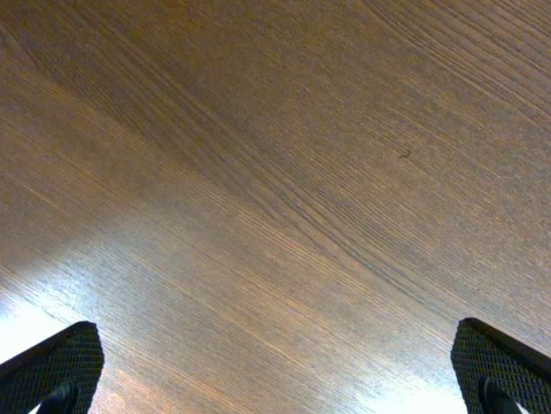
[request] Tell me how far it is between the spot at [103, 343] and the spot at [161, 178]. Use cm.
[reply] approximately 17.4 cm
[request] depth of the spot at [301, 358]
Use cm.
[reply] approximately 33.6 cm
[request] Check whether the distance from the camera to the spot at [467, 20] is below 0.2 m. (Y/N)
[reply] N
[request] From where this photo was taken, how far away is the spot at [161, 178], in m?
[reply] approximately 0.326 m
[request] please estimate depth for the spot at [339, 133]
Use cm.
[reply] approximately 30.0 cm
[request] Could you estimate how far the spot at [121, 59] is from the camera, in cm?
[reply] approximately 31.4 cm
